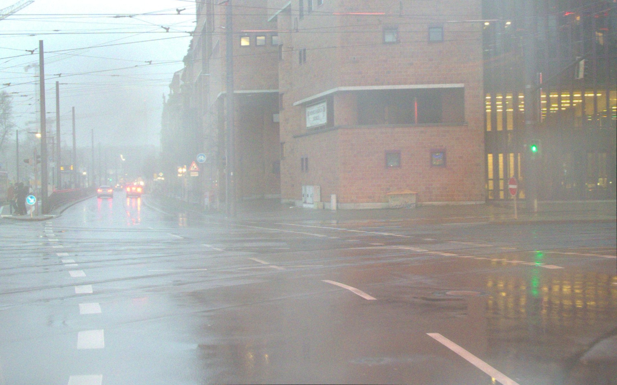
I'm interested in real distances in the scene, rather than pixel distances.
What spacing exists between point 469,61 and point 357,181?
8.71m

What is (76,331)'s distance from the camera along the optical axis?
1134 cm

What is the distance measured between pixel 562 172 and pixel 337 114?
19837mm

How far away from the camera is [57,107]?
4997cm

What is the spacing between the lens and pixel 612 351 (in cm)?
982

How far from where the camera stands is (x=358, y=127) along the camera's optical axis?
59.0 metres

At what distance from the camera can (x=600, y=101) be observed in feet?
206

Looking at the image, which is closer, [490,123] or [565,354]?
[565,354]

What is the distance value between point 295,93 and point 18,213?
28405mm

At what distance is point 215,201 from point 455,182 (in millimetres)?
19239

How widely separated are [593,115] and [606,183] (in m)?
6.93

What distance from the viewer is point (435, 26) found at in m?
58.6

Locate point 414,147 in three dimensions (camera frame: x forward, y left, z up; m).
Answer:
(58.79, -5.77, 2.17)

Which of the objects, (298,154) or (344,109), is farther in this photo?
(298,154)

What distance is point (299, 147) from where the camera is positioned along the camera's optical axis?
7409cm

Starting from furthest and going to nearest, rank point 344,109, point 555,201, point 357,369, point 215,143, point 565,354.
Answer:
point 215,143 > point 344,109 > point 555,201 > point 565,354 > point 357,369

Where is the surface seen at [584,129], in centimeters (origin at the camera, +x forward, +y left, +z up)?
(5630, -1423, 299)

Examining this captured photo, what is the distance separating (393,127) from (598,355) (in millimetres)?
49625

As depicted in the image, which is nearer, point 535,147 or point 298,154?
point 535,147

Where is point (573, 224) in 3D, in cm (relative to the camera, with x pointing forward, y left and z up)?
(3350, -814, -108)

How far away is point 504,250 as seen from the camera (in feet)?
74.7

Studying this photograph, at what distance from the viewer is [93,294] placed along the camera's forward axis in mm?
16192

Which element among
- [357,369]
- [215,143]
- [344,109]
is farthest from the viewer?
[215,143]
